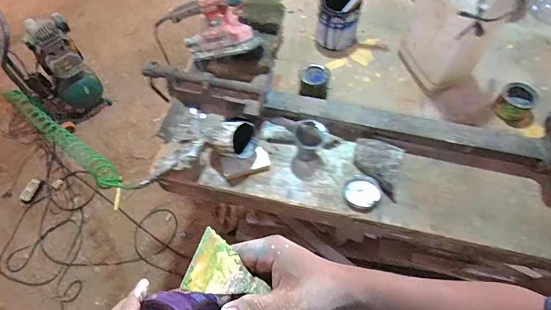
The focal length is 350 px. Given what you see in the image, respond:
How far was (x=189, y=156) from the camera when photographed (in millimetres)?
750

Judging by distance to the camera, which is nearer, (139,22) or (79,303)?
(79,303)

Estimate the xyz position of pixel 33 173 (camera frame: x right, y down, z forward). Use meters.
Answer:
(-1.191, 0.089, 1.651)

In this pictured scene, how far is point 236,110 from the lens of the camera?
86.5 cm

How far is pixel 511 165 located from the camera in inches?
30.52

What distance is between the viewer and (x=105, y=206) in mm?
1580

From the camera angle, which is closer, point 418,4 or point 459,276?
point 418,4

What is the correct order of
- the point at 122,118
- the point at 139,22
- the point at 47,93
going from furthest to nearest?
the point at 139,22 > the point at 122,118 > the point at 47,93

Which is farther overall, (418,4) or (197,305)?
(418,4)

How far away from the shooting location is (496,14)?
67.4 cm

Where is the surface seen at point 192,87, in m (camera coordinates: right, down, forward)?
(-0.206, -0.166, 0.839)

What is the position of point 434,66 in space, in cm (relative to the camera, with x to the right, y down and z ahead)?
(38.9, -21.9, 87.4)

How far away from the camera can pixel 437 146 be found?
0.797m

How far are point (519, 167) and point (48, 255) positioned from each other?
1.712 m

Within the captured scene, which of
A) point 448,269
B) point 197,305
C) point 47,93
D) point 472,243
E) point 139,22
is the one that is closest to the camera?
point 197,305

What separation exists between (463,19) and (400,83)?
242 millimetres

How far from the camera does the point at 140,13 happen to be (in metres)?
2.104

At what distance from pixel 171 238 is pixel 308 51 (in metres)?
1.012

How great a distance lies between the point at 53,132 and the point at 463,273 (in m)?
1.686

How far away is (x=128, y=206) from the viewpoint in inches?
62.09

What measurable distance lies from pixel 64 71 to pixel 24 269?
0.877 m

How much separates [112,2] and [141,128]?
986 mm

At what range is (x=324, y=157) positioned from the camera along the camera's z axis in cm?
82.3
